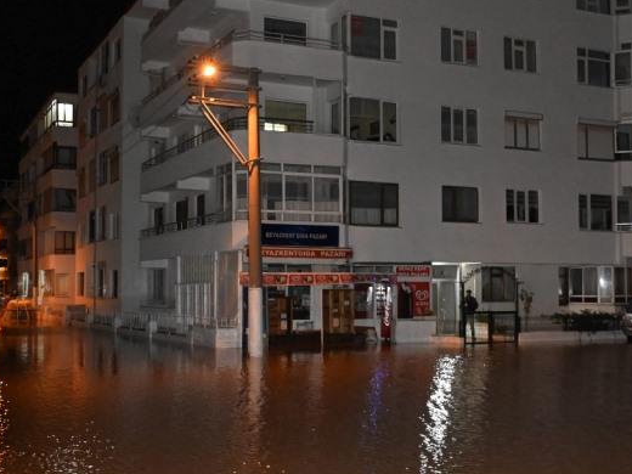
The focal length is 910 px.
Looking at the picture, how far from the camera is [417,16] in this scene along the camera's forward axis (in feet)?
121

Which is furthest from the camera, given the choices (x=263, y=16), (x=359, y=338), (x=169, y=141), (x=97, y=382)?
(x=169, y=141)

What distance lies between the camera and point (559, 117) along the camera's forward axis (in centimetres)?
3960

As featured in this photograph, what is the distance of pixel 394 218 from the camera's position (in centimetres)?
3596

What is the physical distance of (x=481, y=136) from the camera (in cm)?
3796

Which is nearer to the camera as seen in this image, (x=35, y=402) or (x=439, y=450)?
(x=439, y=450)

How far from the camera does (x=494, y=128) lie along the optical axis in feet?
125

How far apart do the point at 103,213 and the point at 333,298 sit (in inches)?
980

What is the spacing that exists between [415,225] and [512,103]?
7.05 metres

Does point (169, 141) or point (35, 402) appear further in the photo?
point (169, 141)

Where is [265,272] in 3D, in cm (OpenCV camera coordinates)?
(-178, 125, 3179)

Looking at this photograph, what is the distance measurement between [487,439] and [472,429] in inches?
30.8

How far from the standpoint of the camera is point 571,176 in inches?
1572

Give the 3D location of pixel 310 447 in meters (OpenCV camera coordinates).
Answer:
(-0.07, 2.75, 11.80)

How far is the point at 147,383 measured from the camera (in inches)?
765

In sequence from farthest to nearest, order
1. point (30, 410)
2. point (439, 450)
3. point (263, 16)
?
point (263, 16) > point (30, 410) > point (439, 450)

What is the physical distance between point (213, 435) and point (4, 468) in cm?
320

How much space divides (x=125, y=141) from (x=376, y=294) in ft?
63.4

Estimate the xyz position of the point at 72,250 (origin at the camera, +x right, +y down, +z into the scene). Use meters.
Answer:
(-17.32, 0.98, 63.97)

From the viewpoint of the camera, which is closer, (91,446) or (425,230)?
(91,446)

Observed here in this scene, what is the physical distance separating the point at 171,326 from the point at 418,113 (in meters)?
13.1

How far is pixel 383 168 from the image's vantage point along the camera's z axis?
1410 inches

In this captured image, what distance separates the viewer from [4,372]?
2182 centimetres
